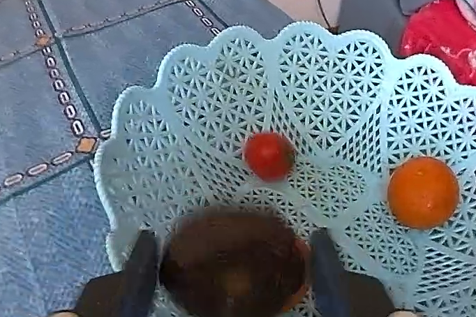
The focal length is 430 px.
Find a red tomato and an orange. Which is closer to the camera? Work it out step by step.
Red tomato: at (268, 154), depth ~ 22.2 cm
Orange: at (422, 192), depth ~ 19.5 cm
Compare the depths: 19.5 < 22.2
Closer: orange
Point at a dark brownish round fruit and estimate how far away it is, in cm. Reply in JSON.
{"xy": [234, 273], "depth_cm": 10.4}
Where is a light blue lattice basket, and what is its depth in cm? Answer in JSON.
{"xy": [377, 81], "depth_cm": 25.0}
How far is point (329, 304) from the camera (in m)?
0.090
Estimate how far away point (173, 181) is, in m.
0.200
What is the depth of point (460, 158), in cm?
22.1
